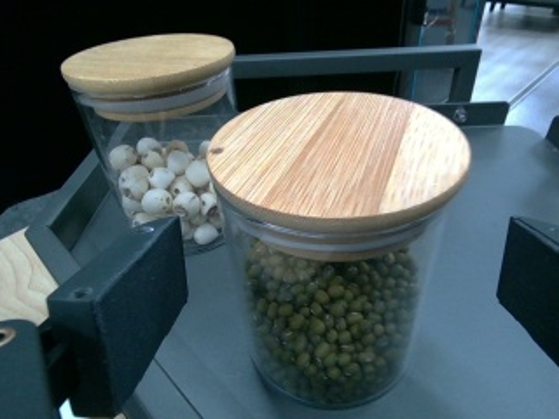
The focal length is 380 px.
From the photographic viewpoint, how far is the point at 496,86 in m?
1.922

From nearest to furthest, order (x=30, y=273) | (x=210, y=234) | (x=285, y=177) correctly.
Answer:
(x=285, y=177) → (x=210, y=234) → (x=30, y=273)

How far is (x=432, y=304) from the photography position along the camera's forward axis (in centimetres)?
14.2

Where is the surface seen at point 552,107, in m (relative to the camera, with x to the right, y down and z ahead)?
(1.290, -0.484, 1.683)

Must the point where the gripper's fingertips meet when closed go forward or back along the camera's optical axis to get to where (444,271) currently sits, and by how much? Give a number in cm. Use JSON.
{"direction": "forward", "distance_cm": 4.3}

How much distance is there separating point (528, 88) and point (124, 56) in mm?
2265

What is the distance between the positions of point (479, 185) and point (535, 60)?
2631 mm

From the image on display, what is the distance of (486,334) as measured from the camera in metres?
0.130

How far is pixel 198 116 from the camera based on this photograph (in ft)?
0.435

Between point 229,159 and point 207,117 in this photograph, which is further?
point 207,117

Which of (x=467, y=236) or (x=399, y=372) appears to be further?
(x=467, y=236)

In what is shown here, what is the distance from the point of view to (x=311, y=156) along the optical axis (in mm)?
89

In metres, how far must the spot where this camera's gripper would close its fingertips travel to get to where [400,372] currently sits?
0.050

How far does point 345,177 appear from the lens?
81mm

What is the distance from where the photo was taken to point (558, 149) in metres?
0.217

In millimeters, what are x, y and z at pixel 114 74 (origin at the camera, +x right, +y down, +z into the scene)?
(-51, -43, 123)

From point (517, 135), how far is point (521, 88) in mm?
2058

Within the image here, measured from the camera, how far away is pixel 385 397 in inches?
4.61

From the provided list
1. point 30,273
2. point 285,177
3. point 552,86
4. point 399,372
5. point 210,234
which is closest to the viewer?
point 285,177

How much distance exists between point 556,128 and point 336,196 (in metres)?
0.220

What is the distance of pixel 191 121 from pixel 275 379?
0.293 ft

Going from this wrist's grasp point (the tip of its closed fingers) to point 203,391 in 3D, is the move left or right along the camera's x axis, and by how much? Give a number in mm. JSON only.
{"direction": "left", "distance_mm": 42}

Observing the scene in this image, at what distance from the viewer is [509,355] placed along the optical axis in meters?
0.123

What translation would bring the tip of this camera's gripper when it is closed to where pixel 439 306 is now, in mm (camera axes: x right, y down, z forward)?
(43, 31, 29)

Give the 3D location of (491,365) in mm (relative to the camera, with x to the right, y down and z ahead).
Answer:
(71, 52, 121)

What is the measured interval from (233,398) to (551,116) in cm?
200.0

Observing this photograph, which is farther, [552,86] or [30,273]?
[552,86]
